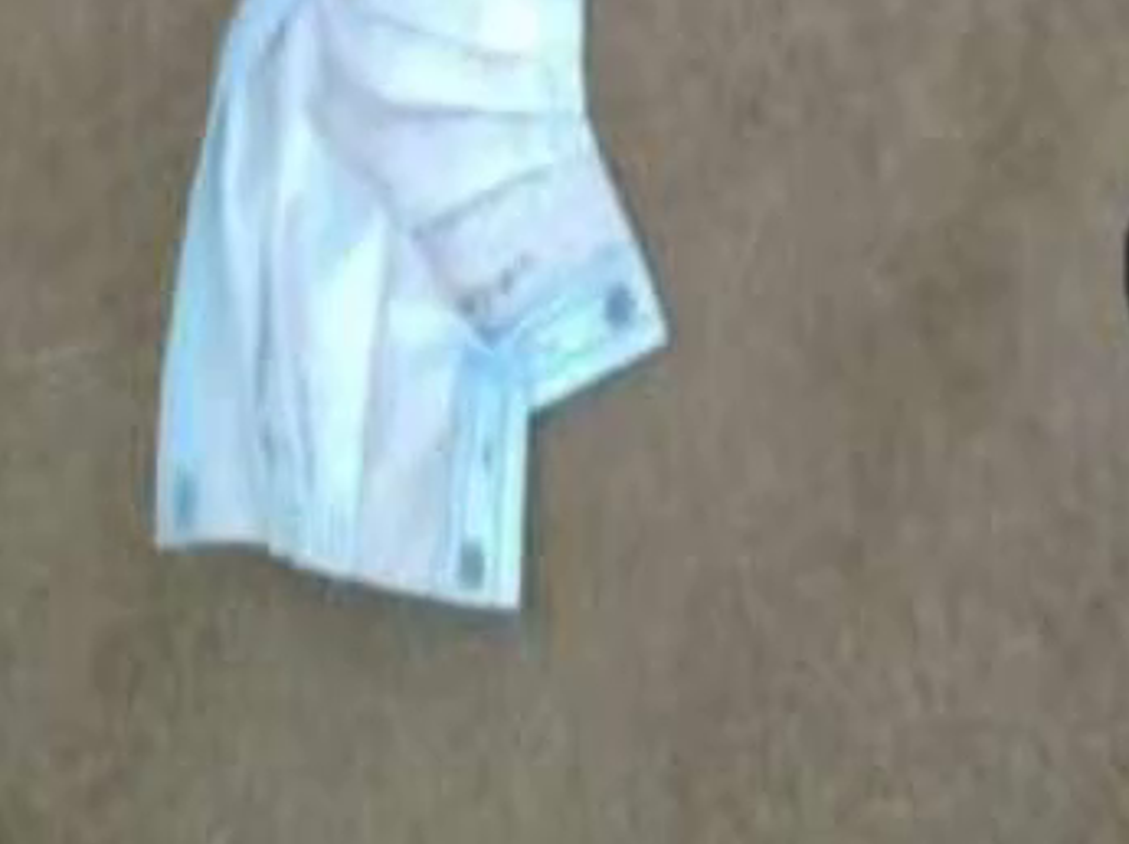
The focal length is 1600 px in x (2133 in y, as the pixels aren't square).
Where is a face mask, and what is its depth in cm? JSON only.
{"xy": [413, 263], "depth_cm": 32.7}
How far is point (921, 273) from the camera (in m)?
0.313
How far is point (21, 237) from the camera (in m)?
0.347
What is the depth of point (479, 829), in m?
0.309
